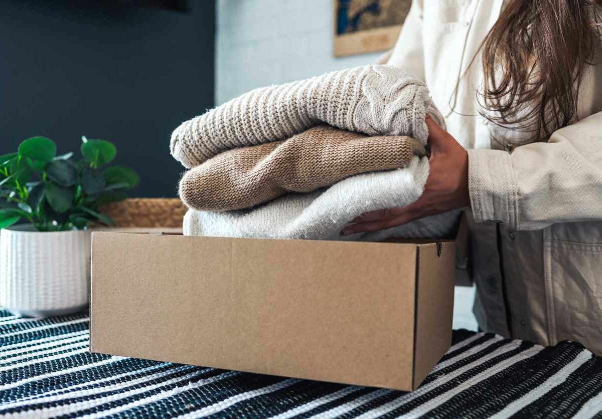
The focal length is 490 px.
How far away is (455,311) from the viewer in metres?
1.50

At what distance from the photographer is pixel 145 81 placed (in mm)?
2002

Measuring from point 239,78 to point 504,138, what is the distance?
1.67 metres

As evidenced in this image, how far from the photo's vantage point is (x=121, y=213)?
936mm

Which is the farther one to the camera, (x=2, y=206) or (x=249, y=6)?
(x=249, y=6)

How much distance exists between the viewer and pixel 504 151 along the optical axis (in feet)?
1.91

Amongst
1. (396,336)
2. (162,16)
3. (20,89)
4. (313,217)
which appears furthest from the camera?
(162,16)

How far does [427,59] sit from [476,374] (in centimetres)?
53

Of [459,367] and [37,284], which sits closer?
[459,367]

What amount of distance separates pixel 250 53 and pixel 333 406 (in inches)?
75.4

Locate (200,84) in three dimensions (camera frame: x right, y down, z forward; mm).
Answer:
(-452, -563, 2219)

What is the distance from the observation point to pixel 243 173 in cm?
48

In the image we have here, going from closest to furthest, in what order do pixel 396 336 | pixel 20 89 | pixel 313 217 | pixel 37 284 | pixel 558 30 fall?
pixel 396 336
pixel 313 217
pixel 558 30
pixel 37 284
pixel 20 89

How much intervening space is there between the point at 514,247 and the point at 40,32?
165 cm

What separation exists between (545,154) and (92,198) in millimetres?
684

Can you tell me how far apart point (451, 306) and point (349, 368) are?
20 cm

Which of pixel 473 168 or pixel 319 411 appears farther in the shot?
pixel 473 168

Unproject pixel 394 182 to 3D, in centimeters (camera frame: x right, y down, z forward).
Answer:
(8, -2, 42)

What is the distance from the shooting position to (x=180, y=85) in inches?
84.4

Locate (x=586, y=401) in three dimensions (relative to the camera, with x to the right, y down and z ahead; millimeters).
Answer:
(253, 170, 435)

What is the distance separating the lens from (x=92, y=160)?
2.77 ft

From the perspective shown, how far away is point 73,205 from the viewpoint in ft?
2.65

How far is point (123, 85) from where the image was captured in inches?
75.5
